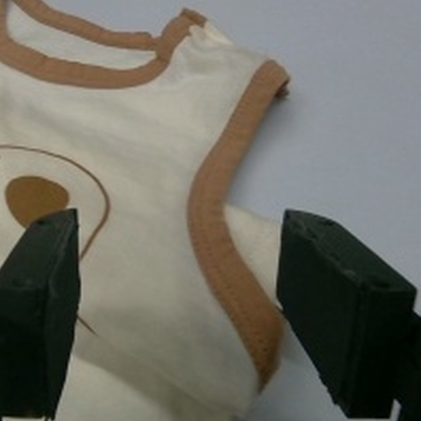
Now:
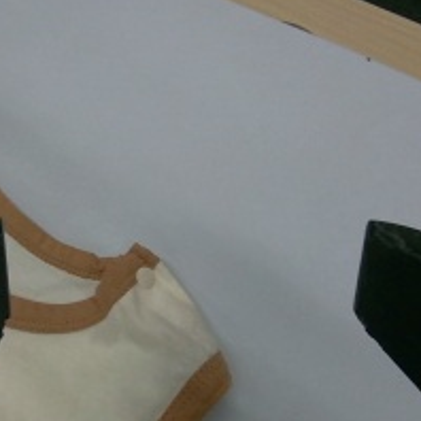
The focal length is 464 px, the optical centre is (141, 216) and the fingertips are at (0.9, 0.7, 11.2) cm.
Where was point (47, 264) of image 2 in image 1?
[111, 47]
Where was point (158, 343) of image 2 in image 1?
[220, 64]
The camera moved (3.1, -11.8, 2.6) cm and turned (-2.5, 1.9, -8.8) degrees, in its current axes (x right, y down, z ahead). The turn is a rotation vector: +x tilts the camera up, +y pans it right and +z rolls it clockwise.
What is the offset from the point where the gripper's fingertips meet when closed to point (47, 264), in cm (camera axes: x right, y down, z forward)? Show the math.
Match in image 1: (111, 47)
Lens distortion: small
Corrected for the turn = (111, 47) rotated by (2.5, -1.9, 8.8) degrees = (123, 20)
Disparity in y = 20 - 264 = -244 px
Pixels from centre = 20 - 216 = -196 px
Depth = (focal length · move down - pixels from centre · move ahead) / disparity = (464 · (-11.8) - (-196) · 2.6) / (-244) = (-5475.2 - (-509.6)) / (-244) = -4965.6 / (-244) = 20.4 cm
Right of the camera = (x - centre x) · depth / focal length = (47 - 141) · 20.4 / 464 = -4.1 cm
Down from the camera = (y - centre y) · depth / focal length = (264 - 216) · 20.4 / 464 = 2.1 cm
Offset = (right, down, depth) - fingertips = (-4.1, 2.1, 20.4) - (0.9, 0.7, 11.2) = (-5.0, 1.4, 9.2) cm
Would the fingertips close on that exact spot? no
